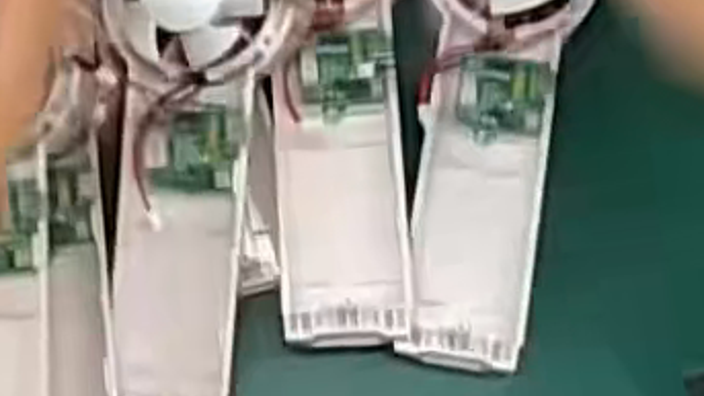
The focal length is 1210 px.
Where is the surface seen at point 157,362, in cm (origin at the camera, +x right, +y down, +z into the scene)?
(-6.4, 5.4, 39.6)

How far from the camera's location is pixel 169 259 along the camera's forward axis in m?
0.39

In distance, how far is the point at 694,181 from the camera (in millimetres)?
501

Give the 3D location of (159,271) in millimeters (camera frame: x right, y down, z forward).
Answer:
(-63, 24, 393)

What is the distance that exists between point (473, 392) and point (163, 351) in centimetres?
18.9

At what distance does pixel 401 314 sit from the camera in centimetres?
39.4

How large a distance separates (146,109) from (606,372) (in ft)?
0.79

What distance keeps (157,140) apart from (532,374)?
222mm

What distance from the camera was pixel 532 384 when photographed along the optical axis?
1.750ft

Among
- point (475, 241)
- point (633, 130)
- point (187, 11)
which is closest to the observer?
point (187, 11)

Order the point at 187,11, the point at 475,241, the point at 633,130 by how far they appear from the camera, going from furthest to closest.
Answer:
the point at 633,130 → the point at 475,241 → the point at 187,11

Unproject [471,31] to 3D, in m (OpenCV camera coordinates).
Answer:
(0.043, -0.060, 0.437)

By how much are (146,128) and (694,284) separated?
0.801 ft

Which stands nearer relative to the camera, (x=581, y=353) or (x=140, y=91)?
(x=140, y=91)

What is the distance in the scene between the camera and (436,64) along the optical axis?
42.6 cm

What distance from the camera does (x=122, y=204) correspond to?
397 millimetres

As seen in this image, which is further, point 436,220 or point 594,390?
point 594,390

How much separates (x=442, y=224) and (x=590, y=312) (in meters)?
0.11

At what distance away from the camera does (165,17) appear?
37.4 centimetres

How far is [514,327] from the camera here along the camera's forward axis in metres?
0.40

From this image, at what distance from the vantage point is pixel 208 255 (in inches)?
15.41

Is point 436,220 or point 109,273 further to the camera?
point 436,220
